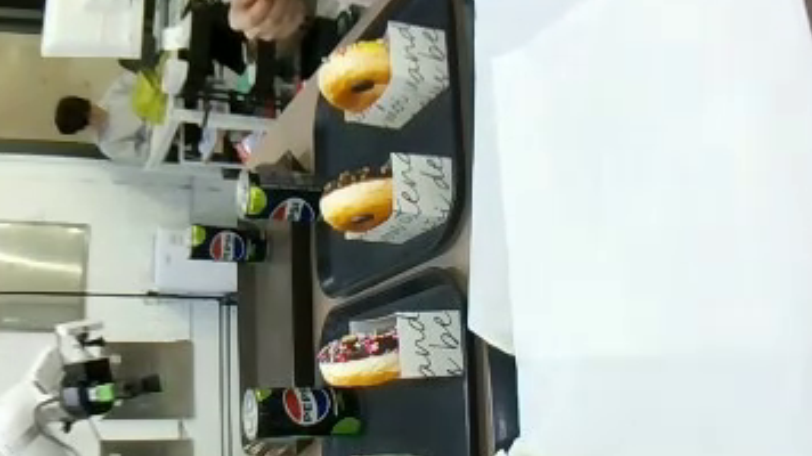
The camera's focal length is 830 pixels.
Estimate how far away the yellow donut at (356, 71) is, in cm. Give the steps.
Physical size: about 5.7 cm
Opposite edges: (354, 44), (354, 110)
Apparent size = 110 - 44 = 66 px
Depth = focal length * physical size / apparent size = 830 * 5.7 / 66 = 71.7 cm
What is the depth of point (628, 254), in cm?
43.5
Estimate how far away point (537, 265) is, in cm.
49.4
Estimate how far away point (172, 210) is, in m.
3.94
